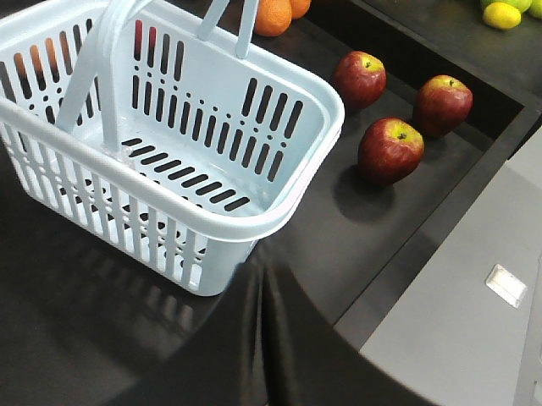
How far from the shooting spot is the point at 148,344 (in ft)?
1.102

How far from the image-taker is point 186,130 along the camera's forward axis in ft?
1.525

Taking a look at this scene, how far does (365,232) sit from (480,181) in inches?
5.53

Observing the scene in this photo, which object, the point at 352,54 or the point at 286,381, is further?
the point at 352,54

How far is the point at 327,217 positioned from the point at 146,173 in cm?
20.3

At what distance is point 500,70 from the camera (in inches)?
32.63

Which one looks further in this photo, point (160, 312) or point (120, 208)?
point (160, 312)

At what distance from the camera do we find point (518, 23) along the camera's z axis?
0.968 m

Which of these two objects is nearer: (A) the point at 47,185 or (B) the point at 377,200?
(A) the point at 47,185

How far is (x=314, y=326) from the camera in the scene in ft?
0.272

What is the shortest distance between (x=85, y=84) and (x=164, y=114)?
22.1 centimetres

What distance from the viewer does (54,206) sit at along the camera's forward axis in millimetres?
371

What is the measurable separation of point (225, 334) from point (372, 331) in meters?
0.270

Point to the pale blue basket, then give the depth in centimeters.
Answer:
(279, 200), 28.4 centimeters

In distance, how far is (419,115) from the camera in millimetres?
599

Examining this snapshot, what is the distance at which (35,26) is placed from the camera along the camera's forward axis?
34.2 cm

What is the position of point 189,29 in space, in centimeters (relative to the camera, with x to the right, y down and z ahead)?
(-7.0, -15.0, 39.2)

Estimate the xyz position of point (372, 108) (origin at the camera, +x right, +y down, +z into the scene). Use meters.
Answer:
(0.163, -0.122, 0.633)
